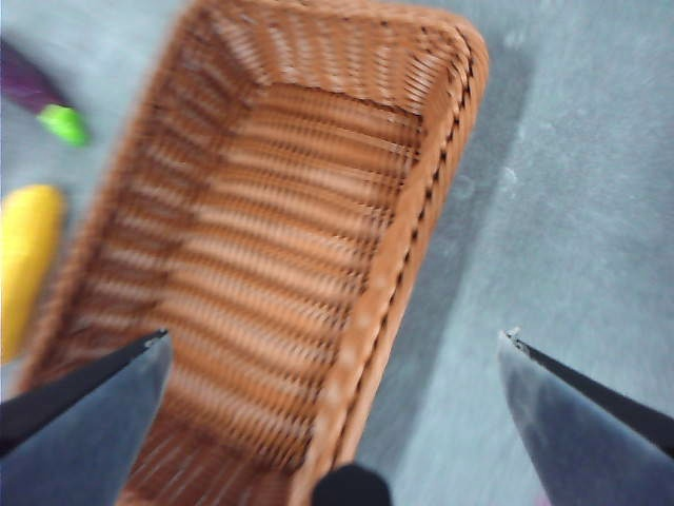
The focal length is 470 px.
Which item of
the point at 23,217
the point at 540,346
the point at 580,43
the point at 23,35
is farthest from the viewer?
the point at 23,35

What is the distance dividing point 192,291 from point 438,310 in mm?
159

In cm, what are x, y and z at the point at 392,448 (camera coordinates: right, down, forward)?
(2.6, 11.0, 26.6)

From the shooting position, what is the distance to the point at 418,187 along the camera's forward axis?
0.760ft

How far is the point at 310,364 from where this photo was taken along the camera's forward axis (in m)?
0.279

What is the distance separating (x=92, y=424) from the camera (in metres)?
0.089

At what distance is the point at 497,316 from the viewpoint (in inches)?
10.46

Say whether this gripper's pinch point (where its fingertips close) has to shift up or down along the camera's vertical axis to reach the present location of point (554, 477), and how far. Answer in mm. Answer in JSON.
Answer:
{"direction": "down", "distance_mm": 24}

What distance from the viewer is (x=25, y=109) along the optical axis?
15.33 inches

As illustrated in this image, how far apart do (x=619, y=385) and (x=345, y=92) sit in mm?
231

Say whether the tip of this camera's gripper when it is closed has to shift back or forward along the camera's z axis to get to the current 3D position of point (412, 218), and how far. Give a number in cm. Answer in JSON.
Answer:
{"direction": "forward", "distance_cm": 9.1}

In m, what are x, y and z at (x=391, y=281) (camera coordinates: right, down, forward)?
(0.021, 0.014, 0.216)

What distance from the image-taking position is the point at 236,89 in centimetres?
31.6

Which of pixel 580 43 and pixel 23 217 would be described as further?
pixel 23 217

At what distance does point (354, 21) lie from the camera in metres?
0.257

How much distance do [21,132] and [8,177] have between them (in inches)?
1.52

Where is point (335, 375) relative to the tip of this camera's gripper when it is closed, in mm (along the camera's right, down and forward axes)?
(-5, 35, 97)

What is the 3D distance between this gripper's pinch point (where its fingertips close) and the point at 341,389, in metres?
0.093

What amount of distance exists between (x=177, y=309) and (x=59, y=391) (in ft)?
0.744

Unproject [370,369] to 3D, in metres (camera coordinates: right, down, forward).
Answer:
(0.011, 0.053, 0.213)

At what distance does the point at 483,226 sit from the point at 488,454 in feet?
0.412

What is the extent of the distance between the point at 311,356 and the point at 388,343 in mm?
80

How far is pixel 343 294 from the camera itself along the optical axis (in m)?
0.283

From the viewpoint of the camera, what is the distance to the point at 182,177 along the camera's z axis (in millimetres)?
302

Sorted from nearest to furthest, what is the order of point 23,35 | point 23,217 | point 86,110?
1. point 23,217
2. point 86,110
3. point 23,35

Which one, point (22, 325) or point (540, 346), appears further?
point (22, 325)

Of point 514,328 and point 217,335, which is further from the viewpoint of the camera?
point 217,335
